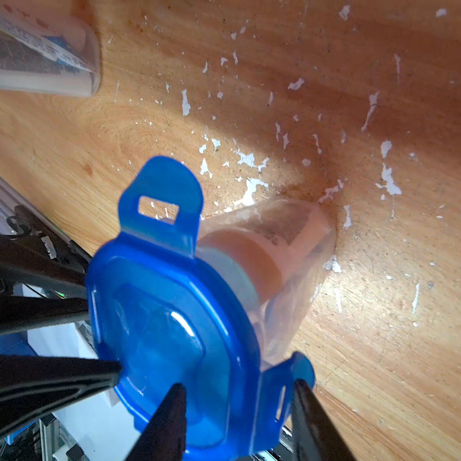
1. How much space is there between your fingertips and the blue four-tab lid at pixel x=167, y=314? Say it as you would aloud.
four centimetres
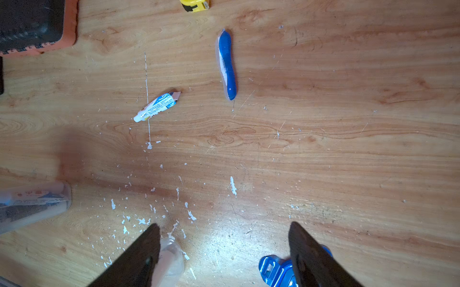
2. How much space is there between your fingertips and the toothpaste tube at pixel x=165, y=101? Say it as you would aloud.
twenty-four centimetres
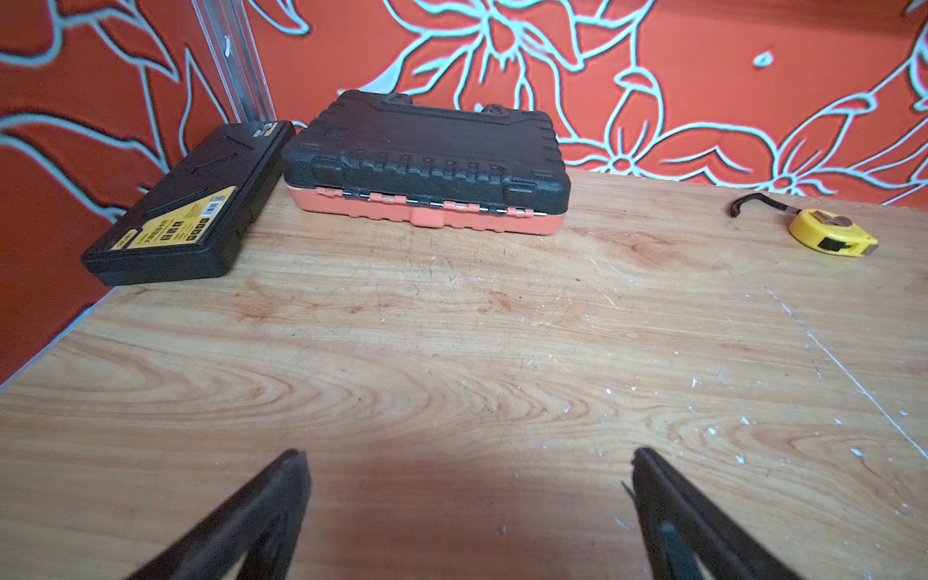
3. How much space is there between your fingertips and the black tool case at pixel x=175, y=238? Say it as you would aloud.
twenty-eight centimetres
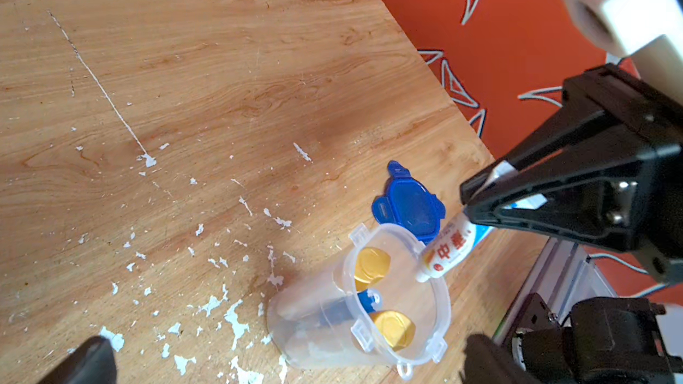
4. How much space is there between your fingertips and the yellow bottle cap at pixel x=393, y=323? Say it as you would aloud.
eighteen centimetres
